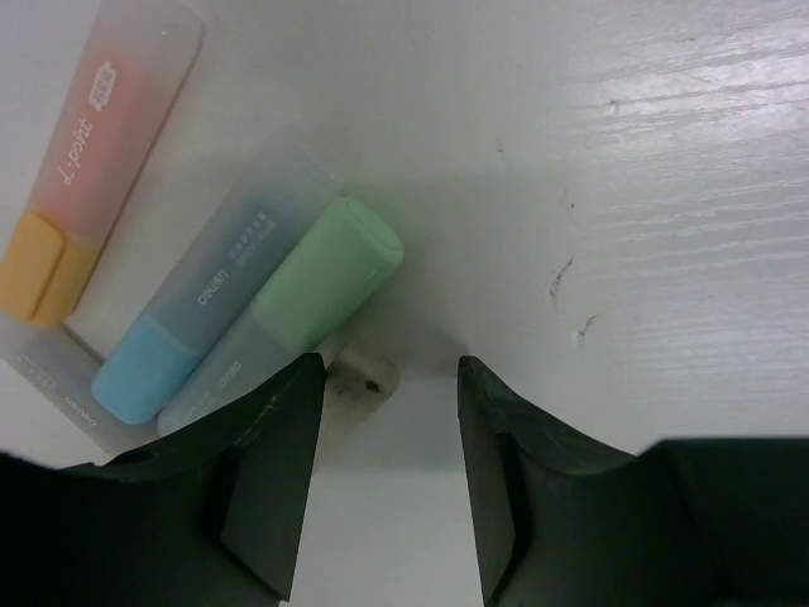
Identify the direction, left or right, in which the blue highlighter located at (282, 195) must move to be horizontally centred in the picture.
Right
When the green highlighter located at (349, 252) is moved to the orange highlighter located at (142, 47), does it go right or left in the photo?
Left
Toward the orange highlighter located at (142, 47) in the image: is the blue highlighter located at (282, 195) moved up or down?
Up
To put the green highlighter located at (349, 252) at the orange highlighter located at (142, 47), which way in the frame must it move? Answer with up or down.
Up
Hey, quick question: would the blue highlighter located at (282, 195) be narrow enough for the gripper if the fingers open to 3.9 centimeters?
Yes
